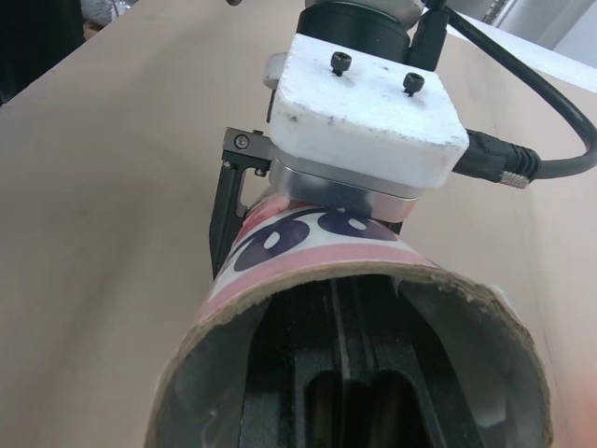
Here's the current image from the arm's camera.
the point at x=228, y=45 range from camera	0.343 meters
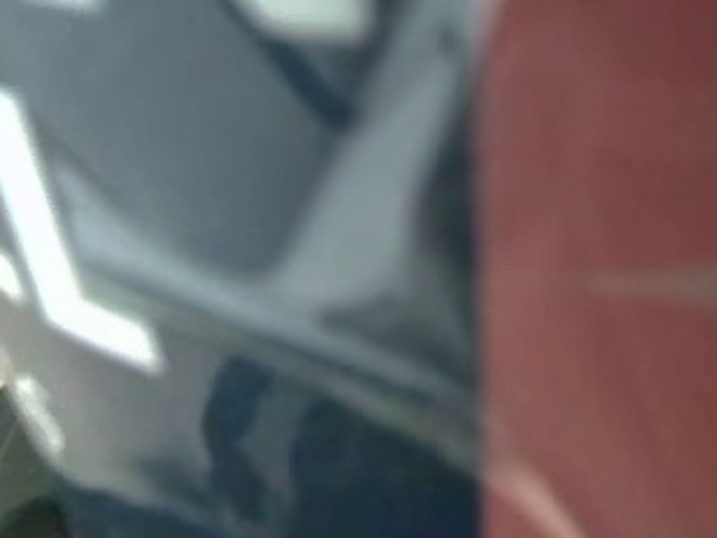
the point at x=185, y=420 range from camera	0.064 meters
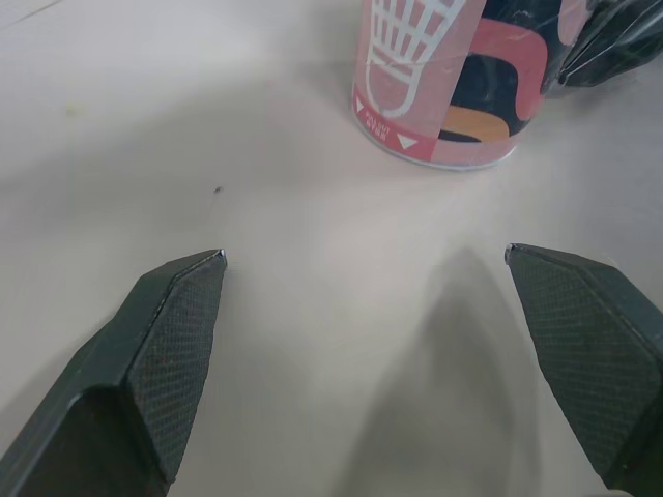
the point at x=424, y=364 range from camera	0.097 meters
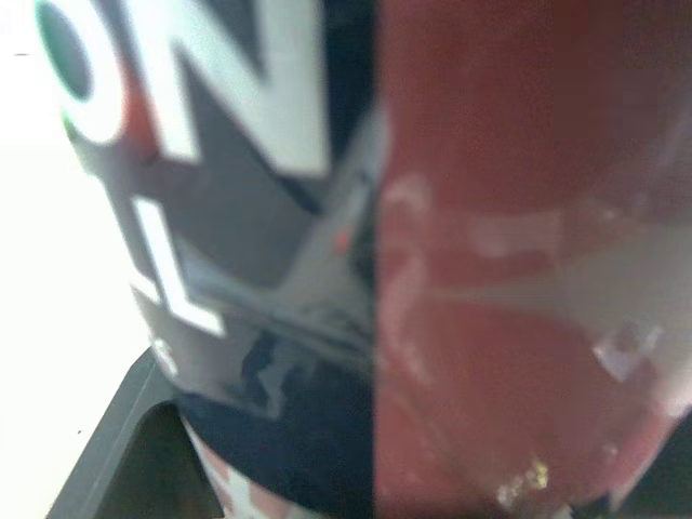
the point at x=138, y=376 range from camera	0.067 meters
